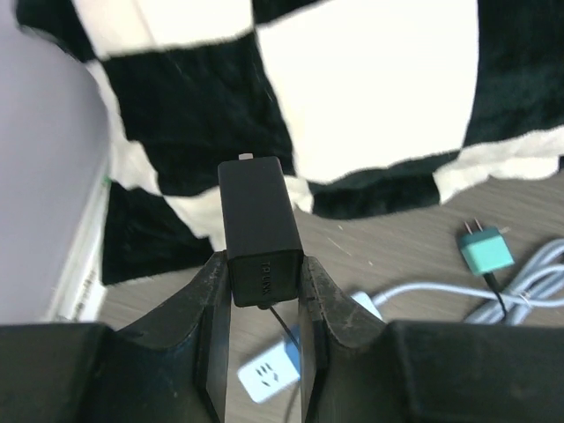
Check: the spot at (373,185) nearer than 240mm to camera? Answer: no
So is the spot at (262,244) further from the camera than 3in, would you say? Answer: yes
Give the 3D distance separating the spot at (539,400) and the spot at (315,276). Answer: The distance is about 8.2cm.
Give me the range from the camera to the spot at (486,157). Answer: It's roughly 36.6cm from the lens.
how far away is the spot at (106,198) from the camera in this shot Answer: It's 47.1cm away.
